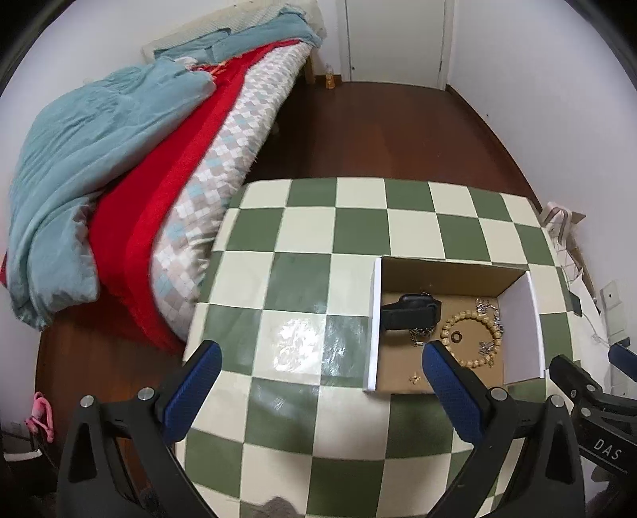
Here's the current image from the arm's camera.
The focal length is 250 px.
The camera sees the point at column 261, row 456 at a depth of 0.198 meters.
The camera sees the point at column 163, row 117 at a depth of 0.419 meters.
Measured from the camera, the point at column 247, row 466 is 0.191 meters away.
The camera is separated from the point at column 349, row 320 by 0.264 meters.
The distance from the camera to the point at column 528, row 287 comes out to 0.189 meters.
The point at column 231, row 214 appears at a camera distance of 0.356 meters.
The point at column 370, row 180 is at a depth of 0.365 meters.
